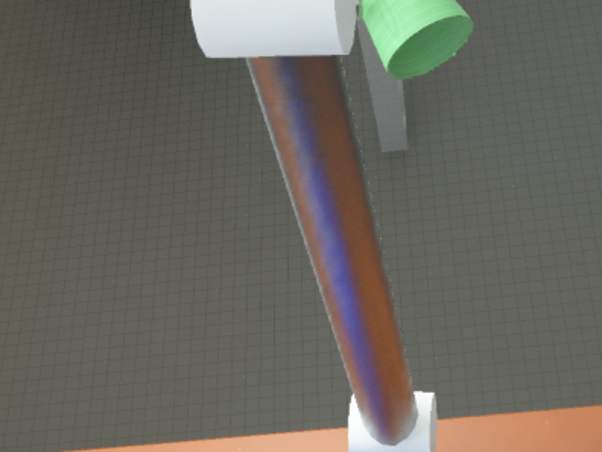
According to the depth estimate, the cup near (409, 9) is 1.0 meters from the camera.
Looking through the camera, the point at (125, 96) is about 2.5 meters away.
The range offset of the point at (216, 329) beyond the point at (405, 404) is 1.3 meters.
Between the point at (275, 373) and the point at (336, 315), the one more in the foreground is the point at (336, 315).
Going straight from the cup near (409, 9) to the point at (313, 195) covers 0.4 meters.
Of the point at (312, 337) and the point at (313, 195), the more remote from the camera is the point at (312, 337).
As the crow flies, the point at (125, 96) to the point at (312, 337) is 0.8 meters.
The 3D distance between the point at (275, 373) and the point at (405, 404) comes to 1.2 meters.
